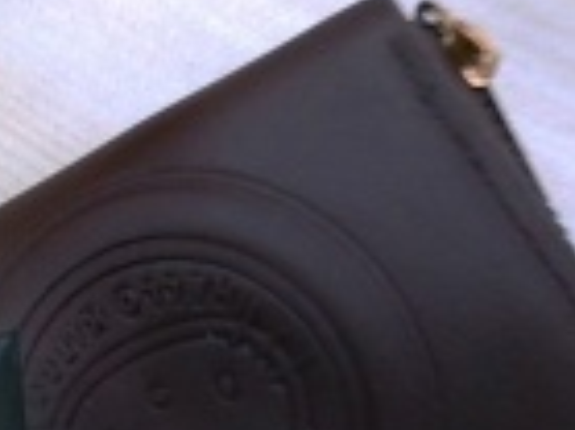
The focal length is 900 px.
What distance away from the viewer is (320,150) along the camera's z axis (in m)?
0.11

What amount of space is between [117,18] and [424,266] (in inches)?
2.88

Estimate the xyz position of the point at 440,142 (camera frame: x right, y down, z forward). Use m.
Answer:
(0.018, -0.008, 0.106)

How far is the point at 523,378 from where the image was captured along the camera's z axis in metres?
0.10

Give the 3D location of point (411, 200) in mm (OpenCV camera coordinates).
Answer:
(14, -1, 106)

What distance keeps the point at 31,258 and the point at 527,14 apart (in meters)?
0.08

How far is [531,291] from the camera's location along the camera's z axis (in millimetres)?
102

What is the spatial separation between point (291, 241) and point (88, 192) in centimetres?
2.8

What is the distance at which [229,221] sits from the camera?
11.0 cm

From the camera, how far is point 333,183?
0.355ft

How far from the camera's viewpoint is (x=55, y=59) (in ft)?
0.50

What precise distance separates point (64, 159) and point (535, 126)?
0.07 meters

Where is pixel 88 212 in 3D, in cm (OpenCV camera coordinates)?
(-2.5, 0.0, 11.5)

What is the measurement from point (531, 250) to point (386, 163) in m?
0.02

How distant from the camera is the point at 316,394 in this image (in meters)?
0.11

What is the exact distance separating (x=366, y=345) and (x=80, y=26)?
7.8cm

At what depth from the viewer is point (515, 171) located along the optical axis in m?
0.10

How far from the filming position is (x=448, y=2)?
140 mm
